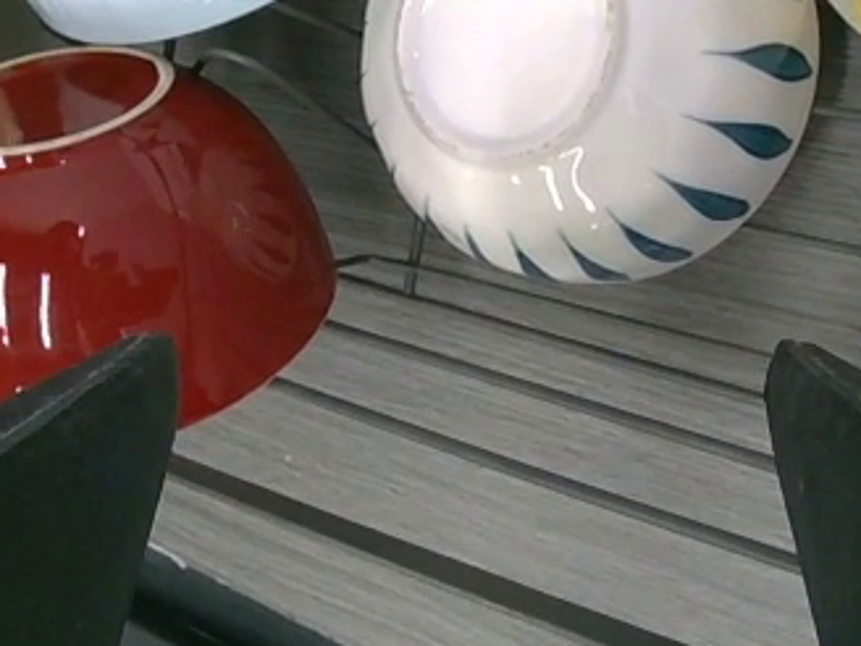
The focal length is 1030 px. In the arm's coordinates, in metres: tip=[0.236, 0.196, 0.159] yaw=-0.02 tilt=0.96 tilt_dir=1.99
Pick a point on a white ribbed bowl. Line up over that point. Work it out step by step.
White ribbed bowl: pixel (586, 45)
Where the gripper would land: (755, 292)
Gap right in the image ~ -0.013 m
Gap up in the image ~ 0.056 m
Image right, in the arm's axes = (cos(yaw), sin(yaw)) = (cos(-0.02), sin(-0.02)) = (1.000, -0.020)
Image up, in the arm's axes = (-sin(yaw), cos(yaw)) = (0.020, 1.000)
Move = gap right * image right + gap up * image up = -0.013 * (1.000, -0.020) + 0.056 * (0.020, 1.000) = (-0.012, 0.056) m
New position = tip + move = (0.236, 0.196) + (-0.012, 0.056) = (0.224, 0.252) m
Distance to move = sqrt((-0.012)**2 + 0.056**2) = 0.057 m
Lined up already (within 0.02 m)? 0.057 >= 0.02, so no
